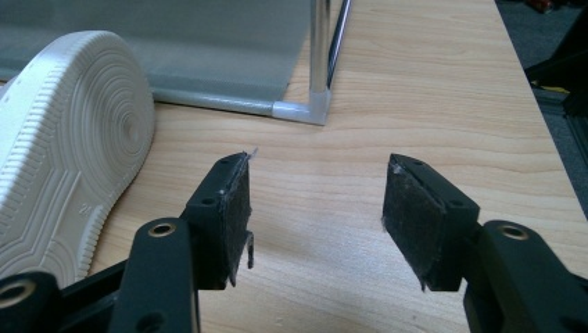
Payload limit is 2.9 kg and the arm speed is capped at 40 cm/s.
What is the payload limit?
2.9 kg
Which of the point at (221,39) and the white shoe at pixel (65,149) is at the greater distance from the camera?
point at (221,39)
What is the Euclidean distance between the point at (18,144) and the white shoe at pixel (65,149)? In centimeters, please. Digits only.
1.7
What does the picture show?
A black two-jaw gripper is held over a light wood-grain table, with a white shoe showing its sole on the left and a rack with metal tubes and grey fabric behind.
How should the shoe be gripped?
Gently, by the edge of its sole.
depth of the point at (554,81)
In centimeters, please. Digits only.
113.1
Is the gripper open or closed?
The gripper is open, with a wide gap between its jaws.
